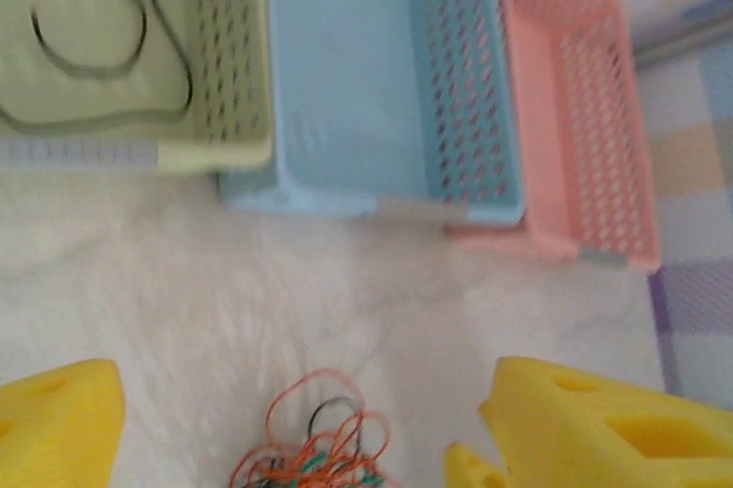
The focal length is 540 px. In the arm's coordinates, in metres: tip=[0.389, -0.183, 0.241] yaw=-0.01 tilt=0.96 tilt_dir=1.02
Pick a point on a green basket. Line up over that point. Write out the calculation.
Green basket: pixel (221, 149)
Spot straight below the gripper: (39, 371)
Gap right in the picture ≈ 0.047 m
Gap up in the picture ≈ 0.098 m
Picture right, in the arm's axes = (cos(yaw), sin(yaw)) = (cos(-0.01), sin(-0.01)) = (1.000, -0.010)
Picture up, in the arm's axes = (-sin(yaw), cos(yaw)) = (0.010, 1.000)
Move = gap right × picture right + gap up × picture up = 0.047 × (1.000, -0.010) + 0.098 × (0.010, 1.000) = (0.048, 0.098) m
Goal = tip + move = (0.389, -0.183) + (0.048, 0.098) = (0.437, -0.085) m
Distance to move = √(0.048² + 0.098²) = 0.109 m
Lined up before the move (within 0.02 m)? 0.109 ≥ 0.02, so no
